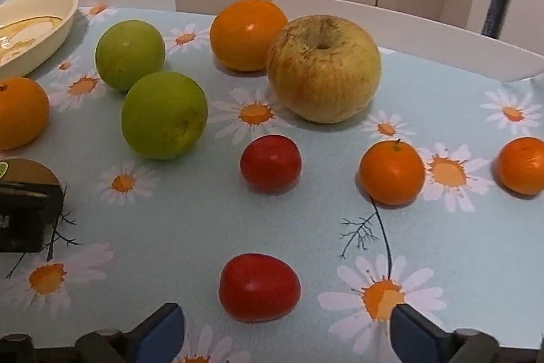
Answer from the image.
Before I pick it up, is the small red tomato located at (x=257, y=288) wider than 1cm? yes
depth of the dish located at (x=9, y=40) about 36.5cm
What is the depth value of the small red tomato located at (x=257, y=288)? about 17.4cm
